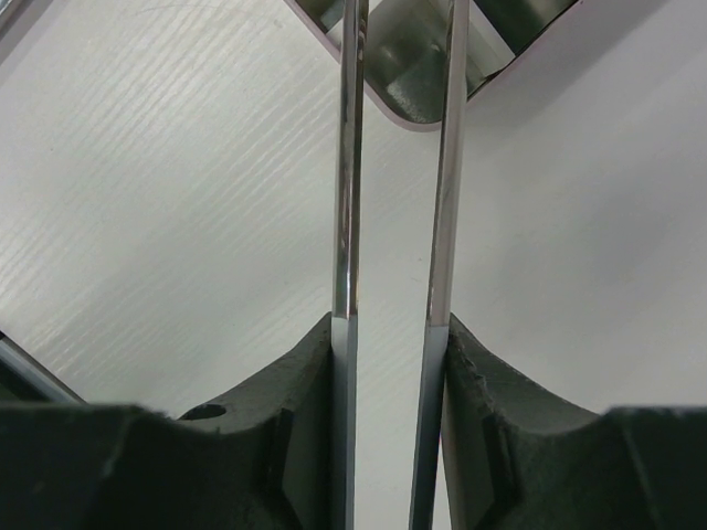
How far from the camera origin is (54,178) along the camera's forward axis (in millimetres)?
247

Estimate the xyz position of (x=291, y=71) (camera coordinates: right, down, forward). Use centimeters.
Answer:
(-2.8, -8.7, 21.8)

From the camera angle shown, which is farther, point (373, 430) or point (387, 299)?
point (373, 430)

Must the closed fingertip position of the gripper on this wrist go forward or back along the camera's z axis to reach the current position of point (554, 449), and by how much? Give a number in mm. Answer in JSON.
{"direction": "back", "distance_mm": 106}

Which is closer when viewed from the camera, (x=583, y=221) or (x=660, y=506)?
(x=660, y=506)

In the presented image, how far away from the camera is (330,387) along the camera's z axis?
10.5cm

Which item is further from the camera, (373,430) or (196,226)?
(373,430)

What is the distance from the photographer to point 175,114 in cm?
23.1

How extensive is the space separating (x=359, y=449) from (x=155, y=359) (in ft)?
0.411

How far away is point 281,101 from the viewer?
0.731ft

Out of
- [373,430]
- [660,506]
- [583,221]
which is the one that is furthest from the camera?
[373,430]

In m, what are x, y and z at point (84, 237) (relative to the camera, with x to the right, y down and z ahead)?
(-0.136, -0.014, 0.255)

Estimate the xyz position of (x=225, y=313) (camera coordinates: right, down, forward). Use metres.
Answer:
(-0.067, 0.025, 0.259)

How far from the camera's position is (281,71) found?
21.9 cm

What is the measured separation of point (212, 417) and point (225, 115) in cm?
18.7

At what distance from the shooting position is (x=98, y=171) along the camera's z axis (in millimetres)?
243

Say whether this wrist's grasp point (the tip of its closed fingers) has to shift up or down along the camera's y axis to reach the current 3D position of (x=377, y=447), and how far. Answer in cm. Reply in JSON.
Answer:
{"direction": "down", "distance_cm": 8.8}

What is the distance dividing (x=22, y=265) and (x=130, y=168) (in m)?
0.084

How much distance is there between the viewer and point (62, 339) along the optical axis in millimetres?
275

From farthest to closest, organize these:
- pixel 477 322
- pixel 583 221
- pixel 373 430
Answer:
1. pixel 373 430
2. pixel 477 322
3. pixel 583 221

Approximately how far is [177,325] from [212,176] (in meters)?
0.084

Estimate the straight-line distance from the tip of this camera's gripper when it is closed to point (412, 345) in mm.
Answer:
108

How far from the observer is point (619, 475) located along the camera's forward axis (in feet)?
0.105

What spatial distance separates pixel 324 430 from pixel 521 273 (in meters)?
0.167

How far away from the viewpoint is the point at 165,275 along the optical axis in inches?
10.10

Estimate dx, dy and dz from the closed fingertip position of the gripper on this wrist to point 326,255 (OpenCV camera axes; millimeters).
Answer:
(-24, -22, 94)
